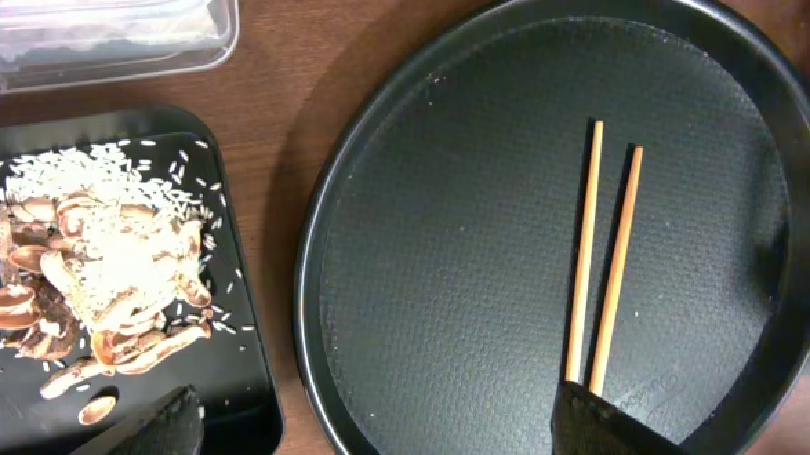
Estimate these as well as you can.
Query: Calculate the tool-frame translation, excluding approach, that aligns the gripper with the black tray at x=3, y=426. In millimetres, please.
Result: 207 to the left; 123 down
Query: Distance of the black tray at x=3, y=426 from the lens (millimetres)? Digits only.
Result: 244
